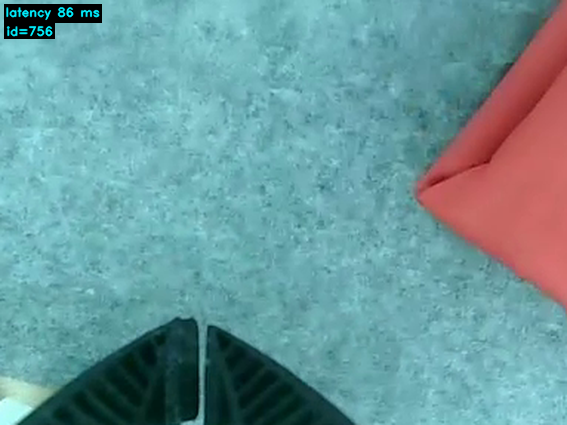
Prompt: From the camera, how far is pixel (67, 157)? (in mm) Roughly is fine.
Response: 212 millimetres.

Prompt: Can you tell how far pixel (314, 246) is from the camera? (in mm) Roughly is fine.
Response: 230 millimetres.

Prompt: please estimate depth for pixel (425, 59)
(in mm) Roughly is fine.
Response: 213 millimetres.

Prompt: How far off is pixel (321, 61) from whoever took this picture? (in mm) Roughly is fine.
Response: 210 millimetres.

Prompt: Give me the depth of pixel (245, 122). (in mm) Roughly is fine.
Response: 214 millimetres.

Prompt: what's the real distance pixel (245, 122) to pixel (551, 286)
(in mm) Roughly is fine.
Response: 116 millimetres.

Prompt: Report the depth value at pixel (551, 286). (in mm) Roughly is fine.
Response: 229 millimetres.

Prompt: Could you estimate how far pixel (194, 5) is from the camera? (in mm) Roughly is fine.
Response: 201 millimetres.

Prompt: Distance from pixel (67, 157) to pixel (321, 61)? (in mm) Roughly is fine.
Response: 87 millimetres.

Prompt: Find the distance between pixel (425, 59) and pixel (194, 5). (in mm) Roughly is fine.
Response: 73 millimetres.

